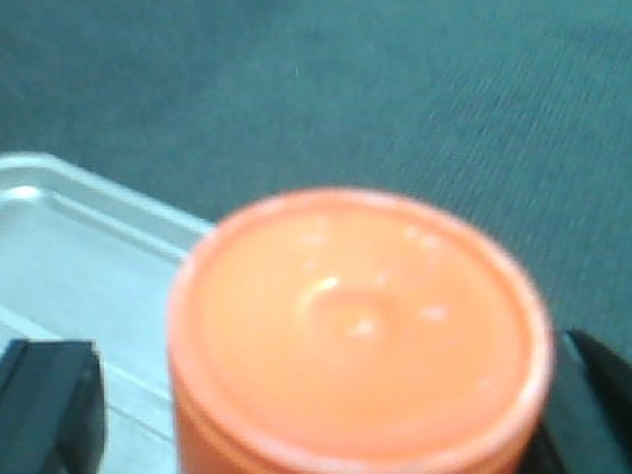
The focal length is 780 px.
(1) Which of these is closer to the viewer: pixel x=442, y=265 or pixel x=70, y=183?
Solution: pixel x=442, y=265
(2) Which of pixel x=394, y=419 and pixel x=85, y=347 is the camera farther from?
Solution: pixel x=85, y=347
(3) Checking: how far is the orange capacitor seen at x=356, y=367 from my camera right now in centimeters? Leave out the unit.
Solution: 8.0
